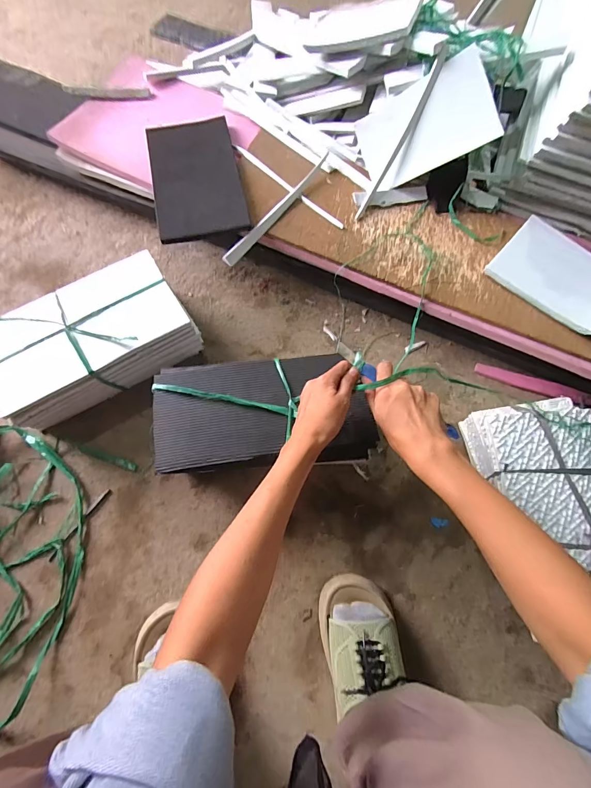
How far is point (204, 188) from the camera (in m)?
0.625
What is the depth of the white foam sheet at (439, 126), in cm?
60.3
